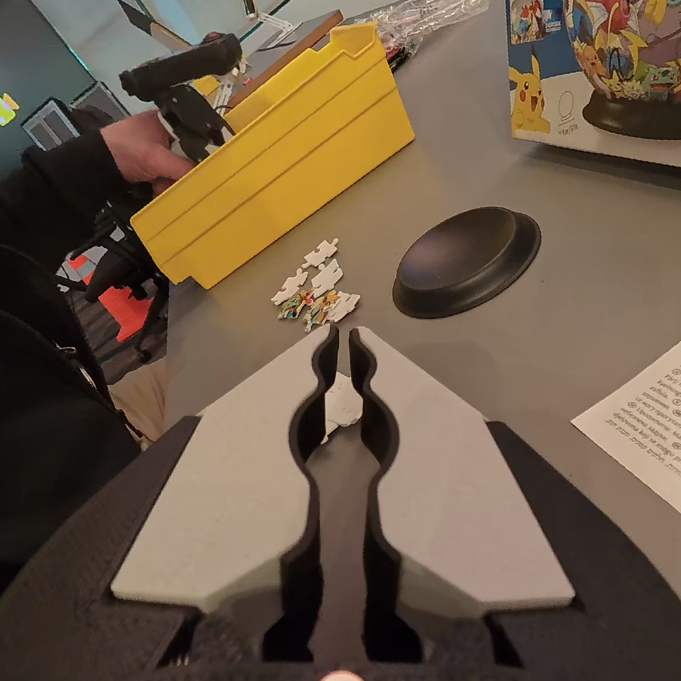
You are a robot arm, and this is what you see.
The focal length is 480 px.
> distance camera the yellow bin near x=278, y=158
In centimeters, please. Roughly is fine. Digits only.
47
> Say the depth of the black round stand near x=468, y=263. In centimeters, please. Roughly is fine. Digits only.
26
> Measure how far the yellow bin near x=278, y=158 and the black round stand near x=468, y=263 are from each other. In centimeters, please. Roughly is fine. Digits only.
27
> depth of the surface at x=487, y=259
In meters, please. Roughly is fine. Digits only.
0.26
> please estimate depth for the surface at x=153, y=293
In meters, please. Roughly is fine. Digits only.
2.81
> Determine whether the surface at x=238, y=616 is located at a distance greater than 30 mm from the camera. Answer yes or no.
yes
